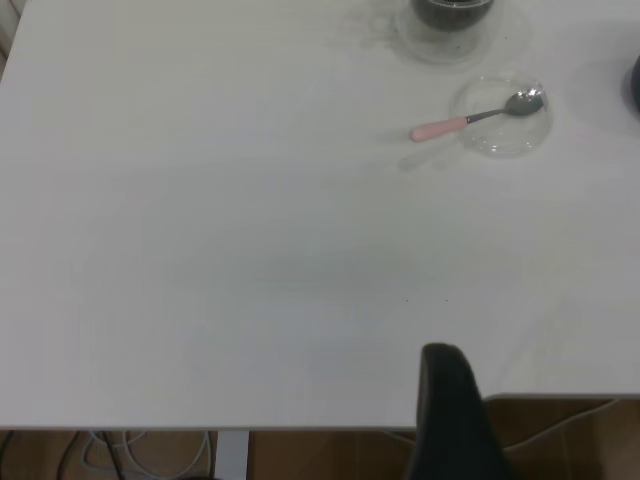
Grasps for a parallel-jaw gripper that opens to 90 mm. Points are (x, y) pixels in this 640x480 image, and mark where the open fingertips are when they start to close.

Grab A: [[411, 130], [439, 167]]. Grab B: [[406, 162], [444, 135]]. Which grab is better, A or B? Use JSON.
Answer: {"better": "A", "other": "finger_hits_object"}

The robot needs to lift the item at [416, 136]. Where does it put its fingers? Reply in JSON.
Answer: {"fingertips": [[401, 164], [472, 116]]}

